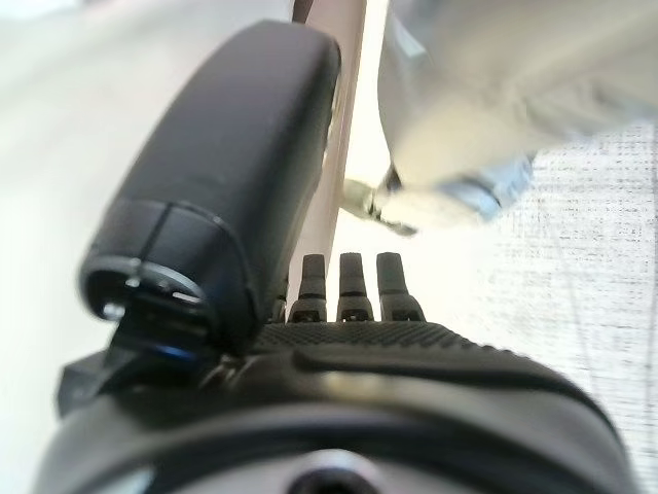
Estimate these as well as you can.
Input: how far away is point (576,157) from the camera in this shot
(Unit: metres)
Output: 0.550 metres
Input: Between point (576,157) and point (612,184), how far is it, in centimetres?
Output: 7.4 centimetres
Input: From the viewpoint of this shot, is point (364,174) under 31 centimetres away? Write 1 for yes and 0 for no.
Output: 0
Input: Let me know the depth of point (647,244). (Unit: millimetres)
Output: 518 millimetres
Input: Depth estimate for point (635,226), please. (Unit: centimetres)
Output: 52.3 centimetres
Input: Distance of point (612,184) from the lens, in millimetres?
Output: 534 millimetres
